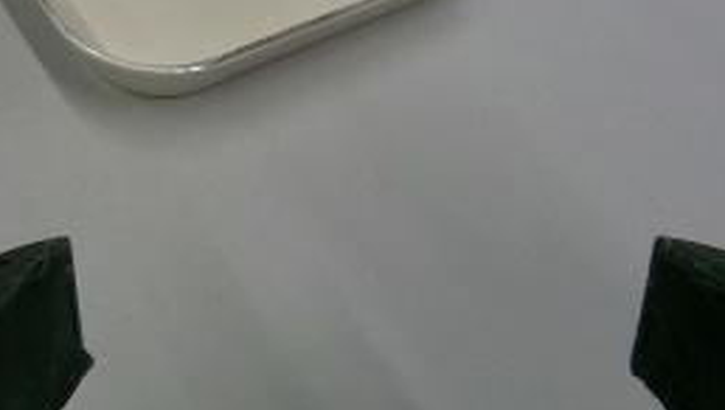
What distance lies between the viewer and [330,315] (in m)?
0.150

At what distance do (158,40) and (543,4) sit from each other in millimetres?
143

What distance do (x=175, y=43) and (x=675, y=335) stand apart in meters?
0.149

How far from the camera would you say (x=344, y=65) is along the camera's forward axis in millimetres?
194

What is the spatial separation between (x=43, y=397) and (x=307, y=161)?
107 mm

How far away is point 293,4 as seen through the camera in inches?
7.81

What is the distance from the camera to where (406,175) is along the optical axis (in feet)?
0.586

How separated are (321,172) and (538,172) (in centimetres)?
6.8

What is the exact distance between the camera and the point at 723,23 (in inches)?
10.25

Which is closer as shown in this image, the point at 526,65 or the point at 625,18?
the point at 526,65

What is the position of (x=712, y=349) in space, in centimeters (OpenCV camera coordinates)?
(4.3, 1.8, 7.9)

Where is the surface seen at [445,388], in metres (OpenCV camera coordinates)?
(0.020, 0.045, 0.149)

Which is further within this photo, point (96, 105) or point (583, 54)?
point (583, 54)

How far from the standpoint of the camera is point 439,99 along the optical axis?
0.197 metres

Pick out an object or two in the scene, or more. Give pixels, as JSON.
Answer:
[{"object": "white square tray", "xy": [170, 57]}]

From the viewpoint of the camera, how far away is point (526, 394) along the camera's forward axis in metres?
0.155

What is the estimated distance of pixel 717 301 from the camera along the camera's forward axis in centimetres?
7.7

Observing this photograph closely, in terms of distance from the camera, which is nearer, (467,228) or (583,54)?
(467,228)
